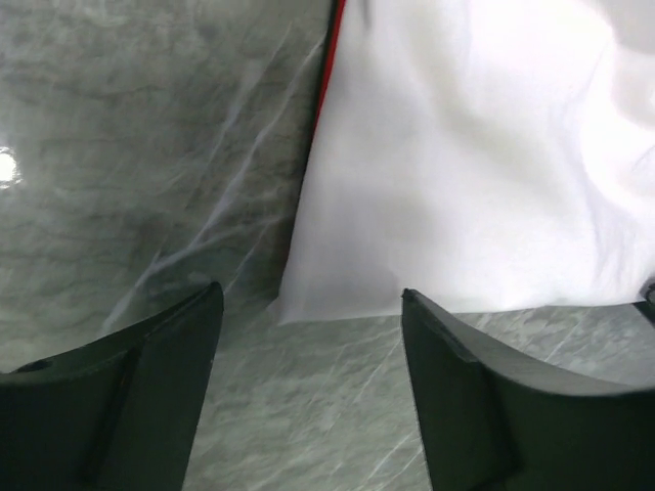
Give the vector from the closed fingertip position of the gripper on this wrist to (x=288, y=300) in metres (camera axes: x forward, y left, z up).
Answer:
(0.008, 0.009, -0.003)

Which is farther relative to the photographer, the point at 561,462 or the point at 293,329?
the point at 293,329

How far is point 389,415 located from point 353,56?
0.201 m

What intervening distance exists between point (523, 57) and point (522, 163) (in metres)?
0.041

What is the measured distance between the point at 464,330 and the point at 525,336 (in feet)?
0.664

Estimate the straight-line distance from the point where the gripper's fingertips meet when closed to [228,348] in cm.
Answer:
4.5

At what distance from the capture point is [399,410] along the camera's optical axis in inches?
9.61

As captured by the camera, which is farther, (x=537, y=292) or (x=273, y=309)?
(x=537, y=292)

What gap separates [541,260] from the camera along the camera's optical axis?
194 millimetres

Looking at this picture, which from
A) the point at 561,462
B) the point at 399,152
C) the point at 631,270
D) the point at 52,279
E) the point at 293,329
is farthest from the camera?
the point at 631,270

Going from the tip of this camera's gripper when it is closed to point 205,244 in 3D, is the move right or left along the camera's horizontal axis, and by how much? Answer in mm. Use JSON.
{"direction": "left", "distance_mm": 37}

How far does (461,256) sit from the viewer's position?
0.177 meters

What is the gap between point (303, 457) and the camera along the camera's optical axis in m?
0.222

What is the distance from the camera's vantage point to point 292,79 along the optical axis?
0.130 meters

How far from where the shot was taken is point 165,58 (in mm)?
112

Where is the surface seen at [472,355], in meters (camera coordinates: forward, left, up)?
(0.085, -0.031, -0.023)

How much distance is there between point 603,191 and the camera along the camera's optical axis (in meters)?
0.203

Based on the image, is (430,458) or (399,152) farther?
(399,152)

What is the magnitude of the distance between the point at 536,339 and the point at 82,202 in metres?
0.286

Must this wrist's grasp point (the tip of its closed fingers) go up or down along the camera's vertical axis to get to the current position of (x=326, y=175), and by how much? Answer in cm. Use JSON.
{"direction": "up", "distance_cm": 4.3}

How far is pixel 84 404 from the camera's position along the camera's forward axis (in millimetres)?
66

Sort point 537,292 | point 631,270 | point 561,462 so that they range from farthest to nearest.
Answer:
point 631,270
point 537,292
point 561,462

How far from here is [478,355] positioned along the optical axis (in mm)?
85

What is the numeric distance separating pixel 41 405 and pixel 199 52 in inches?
3.88

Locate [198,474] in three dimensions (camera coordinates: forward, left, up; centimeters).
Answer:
(19.2, 6.2, -11.0)

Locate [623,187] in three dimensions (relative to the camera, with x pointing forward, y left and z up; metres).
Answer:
(0.208, -0.156, 0.032)

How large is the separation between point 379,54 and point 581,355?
31.8cm
